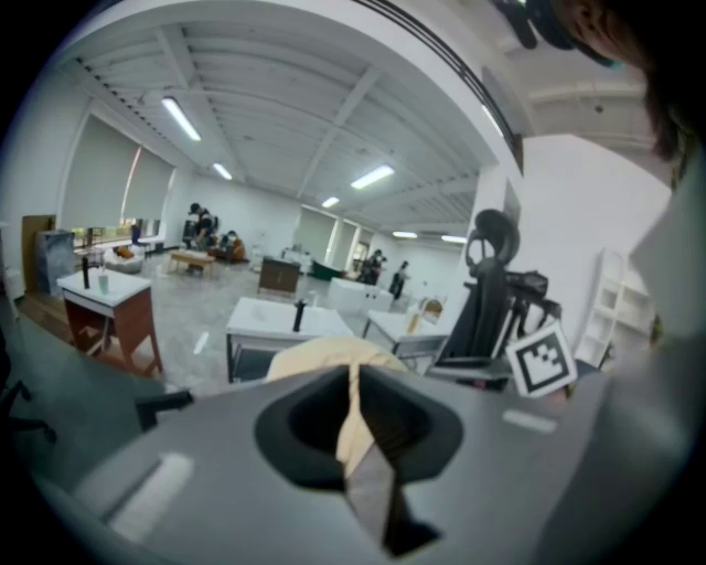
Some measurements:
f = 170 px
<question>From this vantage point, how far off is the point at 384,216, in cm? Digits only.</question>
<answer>477.3</answer>
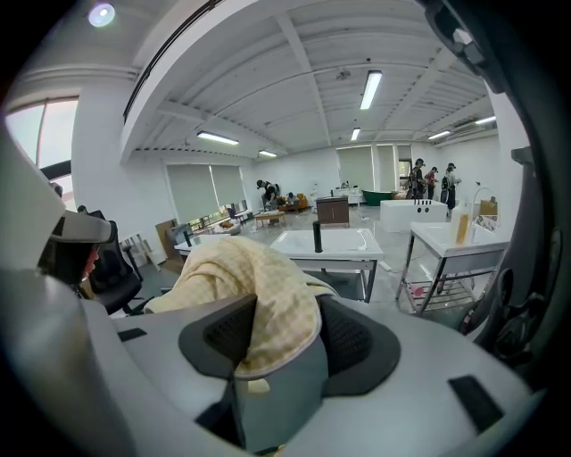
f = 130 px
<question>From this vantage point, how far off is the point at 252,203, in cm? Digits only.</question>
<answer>604.5</answer>
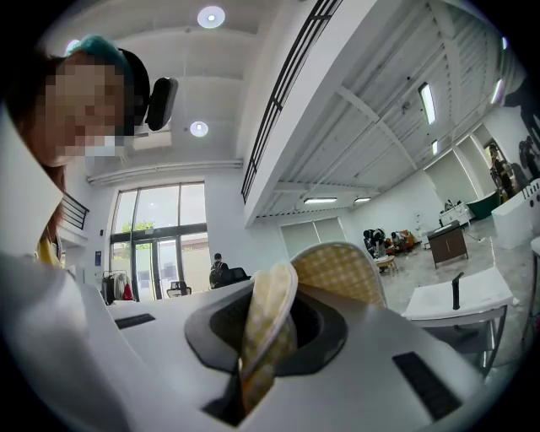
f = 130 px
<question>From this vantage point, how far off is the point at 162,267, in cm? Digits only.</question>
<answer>297.3</answer>
